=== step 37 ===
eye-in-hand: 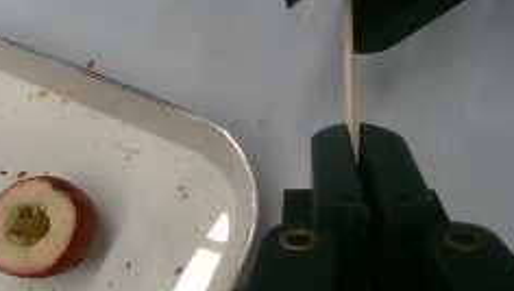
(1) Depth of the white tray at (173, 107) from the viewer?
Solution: Maybe 0.145 m.
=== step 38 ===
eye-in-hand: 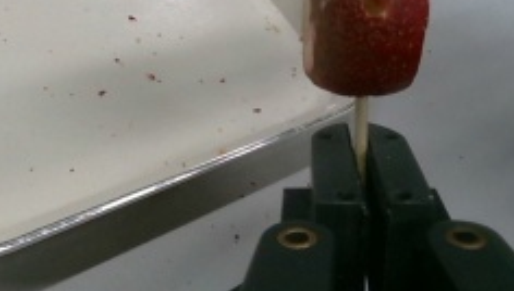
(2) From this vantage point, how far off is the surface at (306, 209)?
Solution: Roughly 0.083 m from the viewpoint.
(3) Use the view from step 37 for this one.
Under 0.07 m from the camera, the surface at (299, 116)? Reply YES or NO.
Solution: NO.
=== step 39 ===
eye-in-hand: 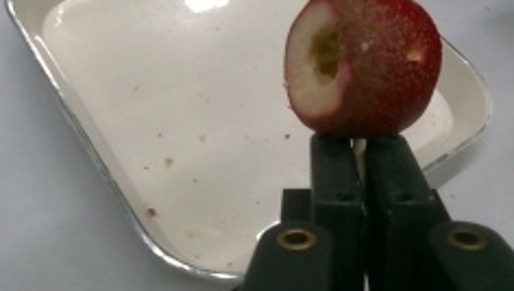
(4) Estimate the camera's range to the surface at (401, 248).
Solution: I'd estimate 0.072 m.
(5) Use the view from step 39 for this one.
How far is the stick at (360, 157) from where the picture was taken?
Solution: The stick at (360, 157) sits about 0.090 m away.
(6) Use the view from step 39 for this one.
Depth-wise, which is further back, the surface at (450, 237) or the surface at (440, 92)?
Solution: The surface at (440, 92).
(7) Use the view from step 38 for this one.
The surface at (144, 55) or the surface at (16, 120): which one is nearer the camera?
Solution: The surface at (16, 120) is nearer.
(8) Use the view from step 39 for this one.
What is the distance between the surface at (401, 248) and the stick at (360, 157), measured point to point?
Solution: About 0.023 m apart.
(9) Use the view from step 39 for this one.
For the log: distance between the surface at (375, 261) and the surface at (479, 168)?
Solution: That's roughly 0.132 m.
